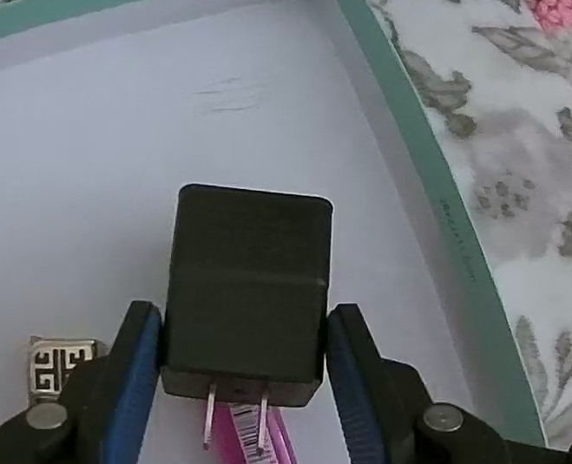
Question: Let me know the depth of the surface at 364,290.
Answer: 16.8 centimeters

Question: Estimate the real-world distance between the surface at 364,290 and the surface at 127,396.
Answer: 9.7 centimeters

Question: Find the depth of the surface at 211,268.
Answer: 12.7 centimeters

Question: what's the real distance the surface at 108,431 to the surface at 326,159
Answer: 12.4 centimeters

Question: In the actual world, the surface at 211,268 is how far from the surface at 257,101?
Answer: 7.7 centimeters

